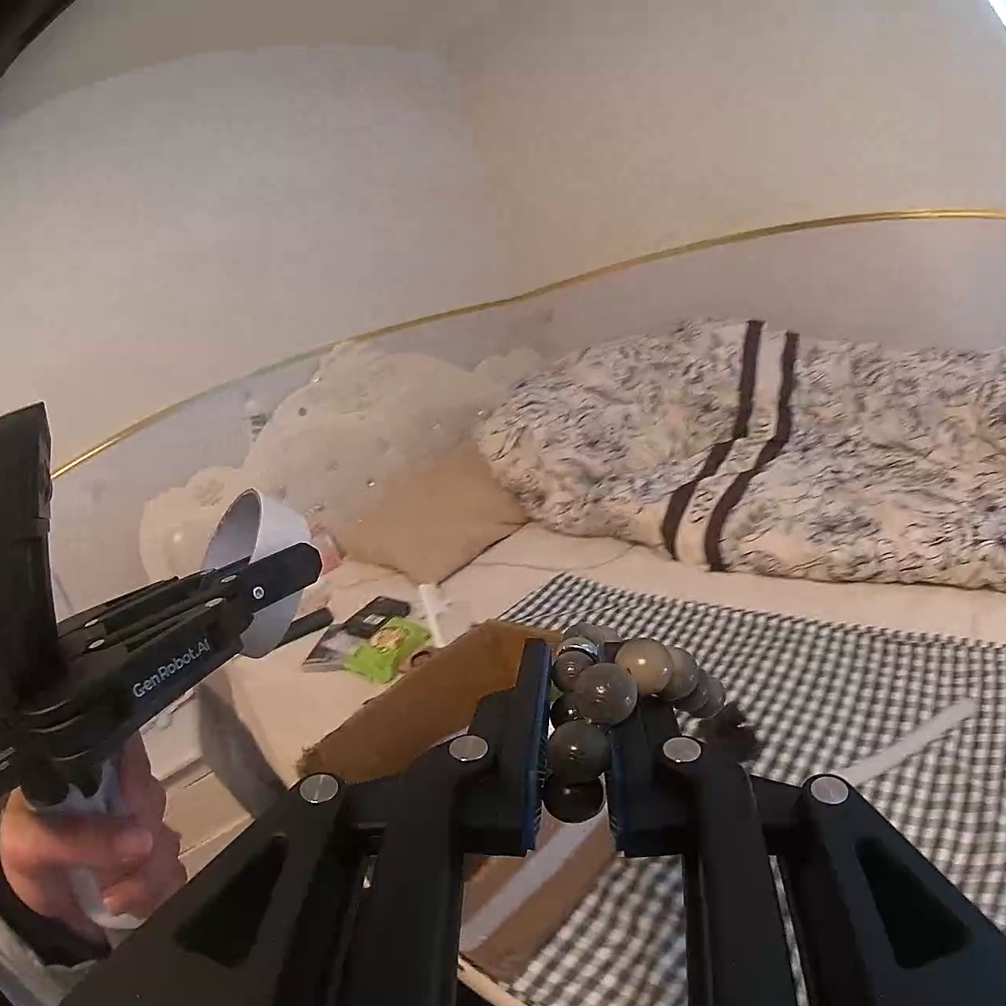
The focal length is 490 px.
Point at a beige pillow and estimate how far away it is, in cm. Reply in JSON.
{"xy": [435, 517], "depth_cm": 110.5}
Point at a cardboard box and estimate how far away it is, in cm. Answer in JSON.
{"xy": [517, 901], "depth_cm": 24.7}
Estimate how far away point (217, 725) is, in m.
0.962
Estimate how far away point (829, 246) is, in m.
1.027
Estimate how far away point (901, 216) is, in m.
0.849
